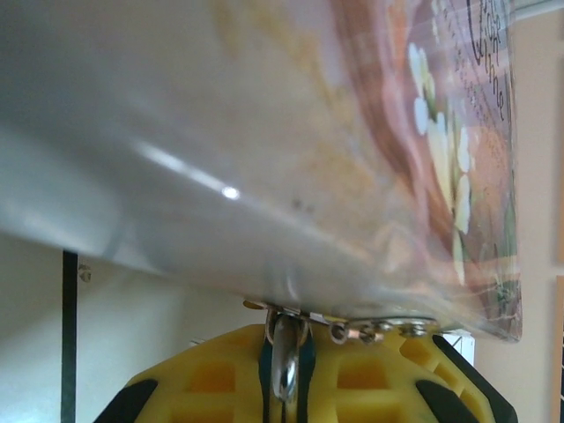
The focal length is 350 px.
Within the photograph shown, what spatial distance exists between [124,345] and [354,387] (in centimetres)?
8.3

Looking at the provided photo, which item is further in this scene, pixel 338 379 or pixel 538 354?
pixel 538 354

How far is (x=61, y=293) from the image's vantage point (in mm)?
100

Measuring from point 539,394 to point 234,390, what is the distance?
0.69 meters

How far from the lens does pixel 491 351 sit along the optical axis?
0.58 metres

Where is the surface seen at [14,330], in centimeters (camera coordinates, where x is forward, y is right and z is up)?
(9.2, -7.1, -3.1)

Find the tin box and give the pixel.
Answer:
[264,158]

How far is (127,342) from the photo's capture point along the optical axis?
0.12m

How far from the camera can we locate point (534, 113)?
1.821 feet

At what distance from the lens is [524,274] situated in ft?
1.84

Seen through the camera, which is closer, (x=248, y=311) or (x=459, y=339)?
(x=248, y=311)

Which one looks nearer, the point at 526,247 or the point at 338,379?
the point at 338,379

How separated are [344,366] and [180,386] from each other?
0.105 ft

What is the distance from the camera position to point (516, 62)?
1.869 ft

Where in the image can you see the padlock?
[284, 365]

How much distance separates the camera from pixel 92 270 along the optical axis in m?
0.11

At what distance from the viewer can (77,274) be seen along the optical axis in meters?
0.10

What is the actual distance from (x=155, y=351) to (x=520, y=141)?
2.111 feet

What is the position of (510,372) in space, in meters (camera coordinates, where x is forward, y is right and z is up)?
(0.570, 0.381, -0.262)
